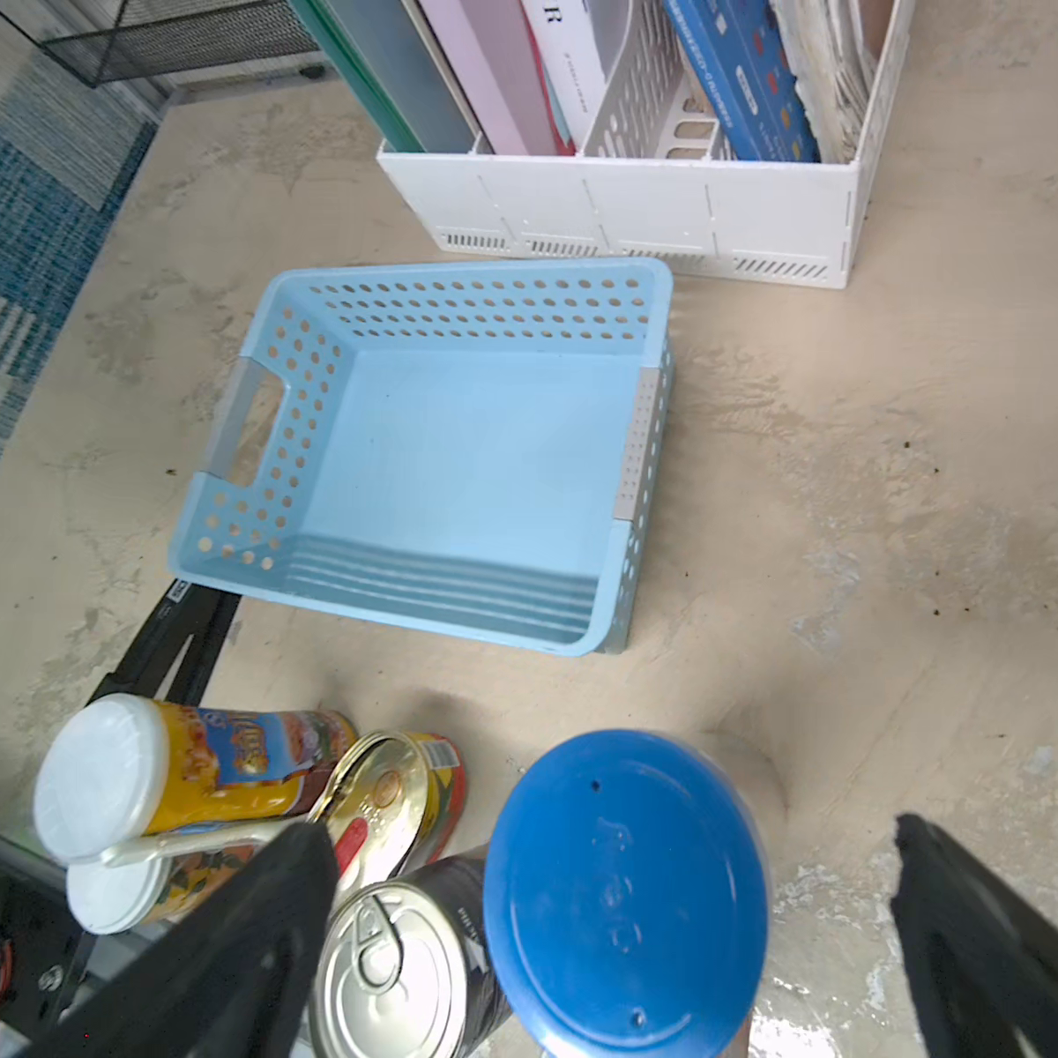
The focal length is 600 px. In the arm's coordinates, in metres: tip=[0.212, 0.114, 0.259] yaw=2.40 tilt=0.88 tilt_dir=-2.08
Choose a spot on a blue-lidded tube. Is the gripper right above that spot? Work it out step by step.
Blue-lidded tube: at (625, 889)
Spot straight below the gripper: (666, 838)
Offset right in the picture ≈ -0.010 m
Offset up in the picture ≈ -0.010 m
Picture right, in the arm's axes = (cos(yaw), sin(yaw)) = (cos(2.40), sin(2.40)) = (-0.737, 0.675)
Picture up, in the arm's axes = (-sin(yaw), cos(yaw)) = (-0.675, -0.737)
Move = offset right × picture right + offset up × picture up = -0.010 × (-0.737, 0.675) + (-0.010) × (-0.675, -0.737) = (0.014, 0.001) m
Target = tip + move = (0.212, 0.114) + (0.014, 0.001) = (0.226, 0.115) m
Length of the move = √(0.014² + 0.001²) = 0.014 m
Lined up (within 0.02 m)? 0.014 < 0.02, so yes
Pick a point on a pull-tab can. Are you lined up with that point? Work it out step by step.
Pull-tab can: at (396, 971)
Spot straight below the gripper: (666, 838)
Offset right in the picture ≈ -0.129 m
Offset up in the picture ≈ -0.056 m
Picture right, in the arm's axes = (cos(yaw), sin(yaw)) = (cos(2.40), sin(2.40)) = (-0.737, 0.675)
Picture up, in the arm's axes = (-sin(yaw), cos(yaw)) = (-0.675, -0.737)
Move = offset right × picture right + offset up × picture up = -0.129 × (-0.737, 0.675) + (-0.056) × (-0.675, -0.737) = (0.133, -0.046) m
Target = tip + move = (0.212, 0.114) + (0.133, -0.046) = (0.345, 0.068) m
Length of the move = √(0.133² + (-0.046)²) = 0.141 m
Lined up (within 0.02 m)? 0.141 ≥ 0.02, so no
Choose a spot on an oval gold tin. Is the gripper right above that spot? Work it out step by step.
Oval gold tin: at (387, 787)
Spot straight below the gripper: (666, 838)
Offset right in the picture ≈ -0.190 m
Offset up in the picture ≈ 0.006 m
Picture right, in the arm's axes = (cos(yaw), sin(yaw)) = (cos(2.40), sin(2.40)) = (-0.737, 0.675)
Picture up, in the arm's axes = (-sin(yaw), cos(yaw)) = (-0.675, -0.737)
Move = offset right × picture right + offset up × picture up = -0.190 × (-0.737, 0.675) + 0.006 × (-0.675, -0.737) = (0.136, -0.133) m
Target = tip + move = (0.212, 0.114) + (0.136, -0.133) = (0.348, -0.019) m
Length of the move = √(0.136² + (-0.133)²) = 0.190 m
Lined up (within 0.02 m)? 0.190 ≥ 0.02, so no
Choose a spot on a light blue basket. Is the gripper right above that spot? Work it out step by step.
Light blue basket: at (471, 459)
Spot straight below the gripper: (666, 838)
Offset right in the picture ≈ -0.176 m
Offset up in the picture ≈ 0.213 m
Picture right, in the arm's axes = (cos(yaw), sin(yaw)) = (cos(2.40), sin(2.40)) = (-0.737, 0.675)
Picture up, in the arm's axes = (-sin(yaw), cos(yaw)) = (-0.675, -0.737)
Move = offset right × picture right + offset up × picture up = -0.176 × (-0.737, 0.675) + 0.213 × (-0.675, -0.737) = (-0.014, -0.276) m
Target = tip + move = (0.212, 0.114) + (-0.014, -0.276) = (0.198, -0.162) m
Length of the move = √((-0.014)² + (-0.276)²) = 0.276 m
Lined up (within 0.02 m)? 0.276 ≥ 0.02, so no
